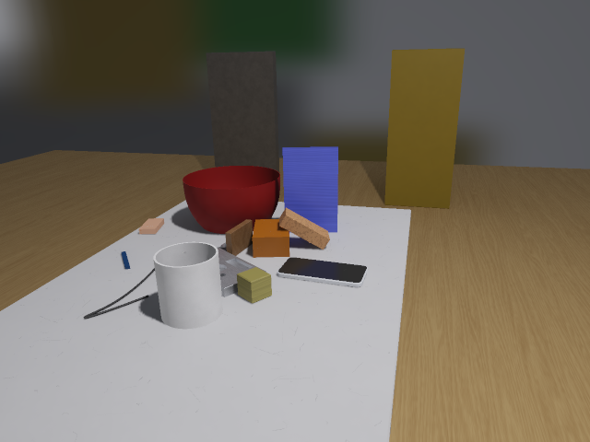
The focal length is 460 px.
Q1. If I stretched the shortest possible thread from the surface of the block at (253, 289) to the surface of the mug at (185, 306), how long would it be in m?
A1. roughly 0.035 meters

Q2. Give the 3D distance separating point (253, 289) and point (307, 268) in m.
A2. roughly 0.137 meters

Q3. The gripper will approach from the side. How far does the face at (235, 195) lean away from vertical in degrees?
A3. roughly 2°

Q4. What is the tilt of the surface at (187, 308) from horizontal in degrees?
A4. roughly 90°

